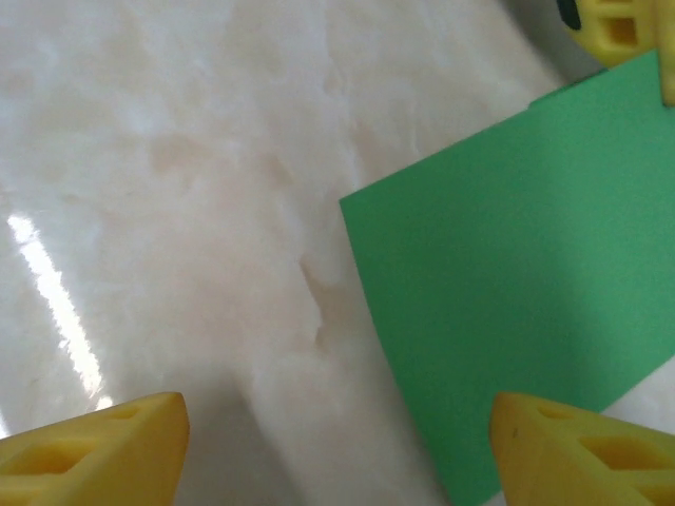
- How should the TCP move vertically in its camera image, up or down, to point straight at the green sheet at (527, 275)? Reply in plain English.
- Up, as the camera sees it.
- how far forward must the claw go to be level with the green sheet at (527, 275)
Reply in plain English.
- I'd say 28 millimetres.
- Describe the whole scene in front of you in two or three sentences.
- A flat green sheet with straight edges lies on a shiny, pale surface with a beige, marble-like pattern. My yellow gripper fingers show at the bottom left and bottom right, and another yellow part with openings in it is at the top right. A bright streak of reflected light shows on the left.
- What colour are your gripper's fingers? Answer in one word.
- Yellow
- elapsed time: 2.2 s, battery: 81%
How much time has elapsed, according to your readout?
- The elapsed time is 2.2 s.
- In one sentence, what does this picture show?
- It shows a green sheet on a glossy, marble-patterned surface, seen between yellow gripper fingers.
